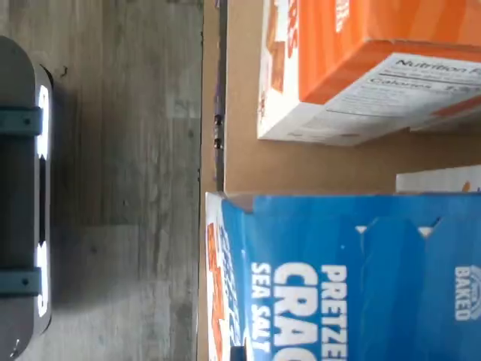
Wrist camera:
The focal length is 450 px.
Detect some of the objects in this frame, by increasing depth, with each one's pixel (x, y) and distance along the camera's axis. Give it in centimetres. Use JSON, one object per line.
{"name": "orange and white box", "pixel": [334, 72], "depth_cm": 16.1}
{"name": "cardboard box", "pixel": [467, 178], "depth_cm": 26.3}

